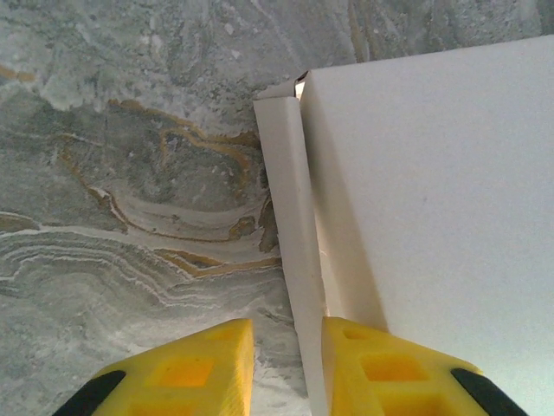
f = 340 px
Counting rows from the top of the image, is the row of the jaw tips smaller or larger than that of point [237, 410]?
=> smaller
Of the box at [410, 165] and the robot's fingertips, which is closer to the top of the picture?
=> the box at [410, 165]
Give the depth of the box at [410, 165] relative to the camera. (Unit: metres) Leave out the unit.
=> 0.085
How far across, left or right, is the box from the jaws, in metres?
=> 0.031 right
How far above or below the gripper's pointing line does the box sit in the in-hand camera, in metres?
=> 0.045 up
